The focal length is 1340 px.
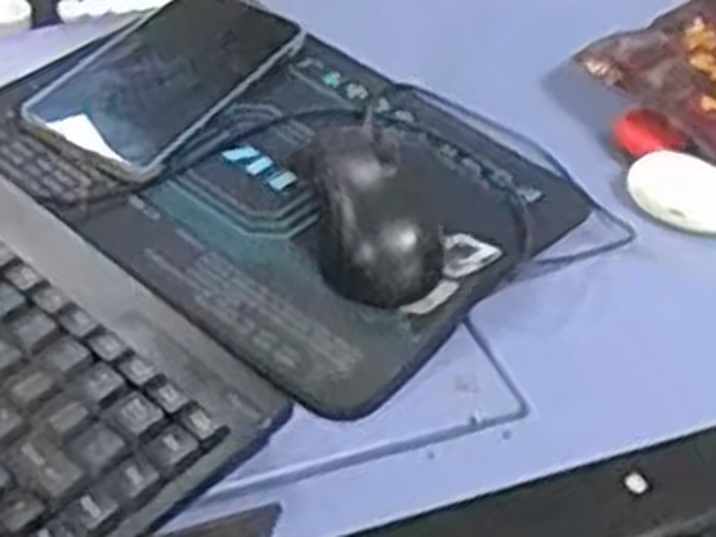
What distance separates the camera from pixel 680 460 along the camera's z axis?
21.95 inches

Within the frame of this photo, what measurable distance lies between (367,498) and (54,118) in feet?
0.836

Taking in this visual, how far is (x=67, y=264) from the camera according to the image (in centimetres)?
53.8

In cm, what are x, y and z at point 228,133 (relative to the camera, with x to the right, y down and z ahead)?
(-6.4, -6.6, 65.4)

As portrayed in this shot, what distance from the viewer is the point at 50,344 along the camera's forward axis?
1.656 feet

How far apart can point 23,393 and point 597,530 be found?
0.222 metres

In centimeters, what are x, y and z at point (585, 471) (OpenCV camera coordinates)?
(8.9, 7.9, 54.4)

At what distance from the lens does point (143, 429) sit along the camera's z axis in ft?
1.583

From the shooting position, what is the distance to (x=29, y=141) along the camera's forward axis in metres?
0.627

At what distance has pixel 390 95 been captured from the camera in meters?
0.694

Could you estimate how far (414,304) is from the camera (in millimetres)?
588

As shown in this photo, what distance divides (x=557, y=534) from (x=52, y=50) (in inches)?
13.98

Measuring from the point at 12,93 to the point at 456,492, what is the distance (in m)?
0.296

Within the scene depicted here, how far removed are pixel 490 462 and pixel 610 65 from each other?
1.000 feet

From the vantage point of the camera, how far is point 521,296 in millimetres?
605

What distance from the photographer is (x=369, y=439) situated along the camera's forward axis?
0.533 metres

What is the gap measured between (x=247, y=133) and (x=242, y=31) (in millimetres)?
69

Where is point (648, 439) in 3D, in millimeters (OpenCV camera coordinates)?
(117, 68, 561)
